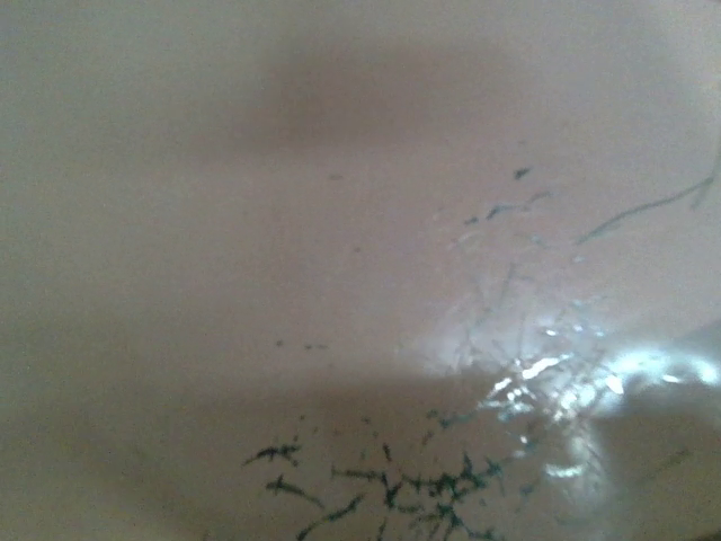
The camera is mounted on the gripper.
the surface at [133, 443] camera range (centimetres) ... 7.0
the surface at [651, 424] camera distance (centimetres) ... 6.9
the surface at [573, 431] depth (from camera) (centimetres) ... 6.9
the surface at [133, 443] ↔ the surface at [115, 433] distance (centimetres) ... 0.4
